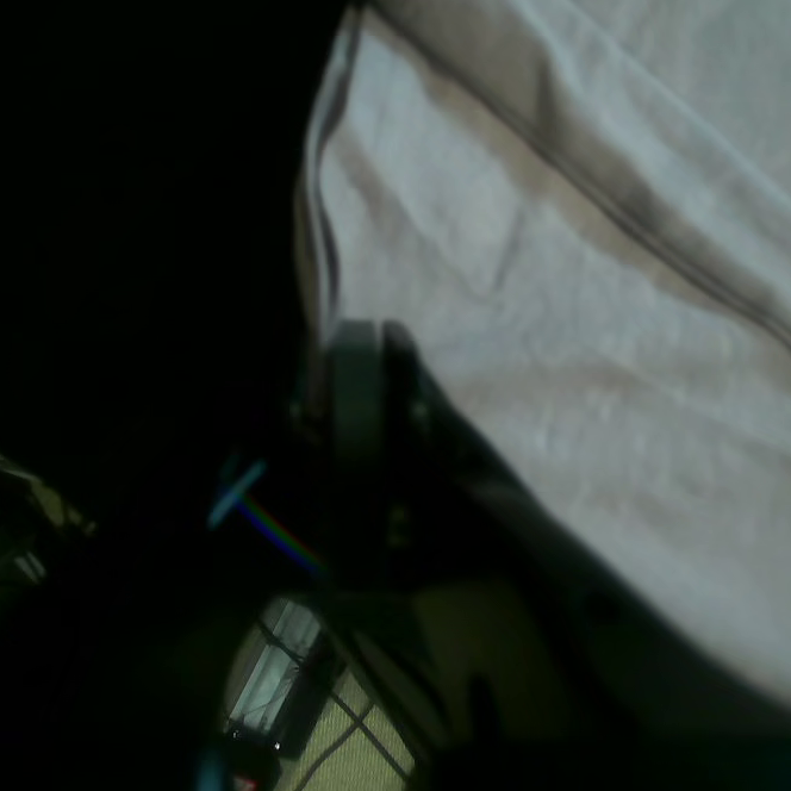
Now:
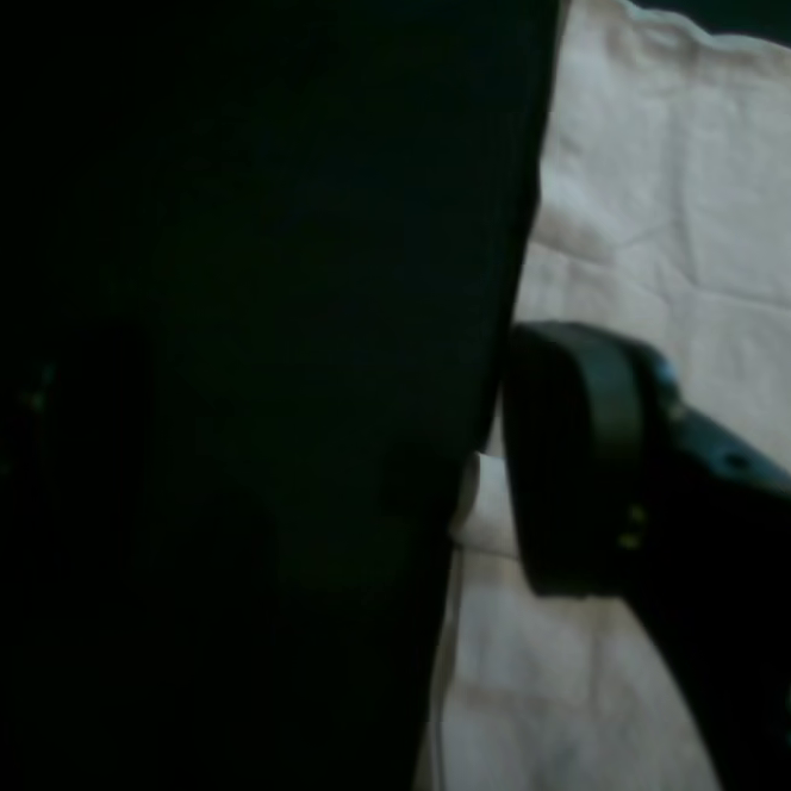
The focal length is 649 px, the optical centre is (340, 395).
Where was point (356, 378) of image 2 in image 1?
out of view
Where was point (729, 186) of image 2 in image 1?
out of view
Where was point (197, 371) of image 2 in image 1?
out of view
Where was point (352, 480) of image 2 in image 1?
out of view
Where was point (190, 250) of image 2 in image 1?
out of view
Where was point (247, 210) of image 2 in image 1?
out of view
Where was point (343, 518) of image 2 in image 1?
out of view
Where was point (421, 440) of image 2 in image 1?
out of view
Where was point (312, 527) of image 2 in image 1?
out of view
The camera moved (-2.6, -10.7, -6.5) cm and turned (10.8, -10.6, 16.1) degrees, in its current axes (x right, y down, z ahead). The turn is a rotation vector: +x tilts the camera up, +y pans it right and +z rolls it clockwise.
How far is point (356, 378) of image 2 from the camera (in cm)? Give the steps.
Same point in image 1: out of view, so can't triangulate
Depth by eye ≈ 21.7 cm
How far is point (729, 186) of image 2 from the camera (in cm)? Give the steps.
Same point in image 1: out of view, so can't triangulate
Depth by eye ≈ 23.9 cm
